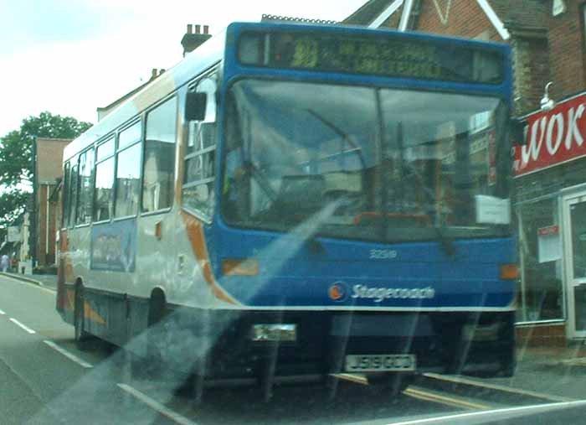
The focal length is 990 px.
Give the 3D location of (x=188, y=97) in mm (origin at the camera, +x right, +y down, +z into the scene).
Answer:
(-870, -957, 8273)

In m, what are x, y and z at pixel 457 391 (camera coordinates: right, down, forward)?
(1.70, 1.85, 10.27)

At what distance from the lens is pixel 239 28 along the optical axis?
8148mm

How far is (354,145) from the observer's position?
827cm

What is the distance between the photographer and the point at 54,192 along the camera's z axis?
19.1m

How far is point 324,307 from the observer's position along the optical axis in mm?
8102

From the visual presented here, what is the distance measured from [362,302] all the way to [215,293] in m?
1.23

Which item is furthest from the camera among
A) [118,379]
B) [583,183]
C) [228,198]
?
[583,183]

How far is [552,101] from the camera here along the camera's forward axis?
52.1 feet

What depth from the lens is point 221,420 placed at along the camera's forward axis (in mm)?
8383

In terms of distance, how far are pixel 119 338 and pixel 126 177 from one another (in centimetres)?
188

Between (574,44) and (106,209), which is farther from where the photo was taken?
(574,44)

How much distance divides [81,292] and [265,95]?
7.24 m

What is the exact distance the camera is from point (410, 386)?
1068 cm

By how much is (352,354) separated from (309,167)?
160 cm

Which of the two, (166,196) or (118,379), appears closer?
(166,196)

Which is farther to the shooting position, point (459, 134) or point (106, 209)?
point (106, 209)

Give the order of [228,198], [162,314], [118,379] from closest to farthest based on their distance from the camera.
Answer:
[228,198], [162,314], [118,379]

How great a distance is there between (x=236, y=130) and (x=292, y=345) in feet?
5.91

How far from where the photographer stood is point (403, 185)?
838 cm

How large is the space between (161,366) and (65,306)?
6689 mm

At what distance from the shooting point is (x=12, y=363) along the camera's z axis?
1276 centimetres

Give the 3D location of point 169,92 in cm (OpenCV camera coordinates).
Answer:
(-123, -120, 991)
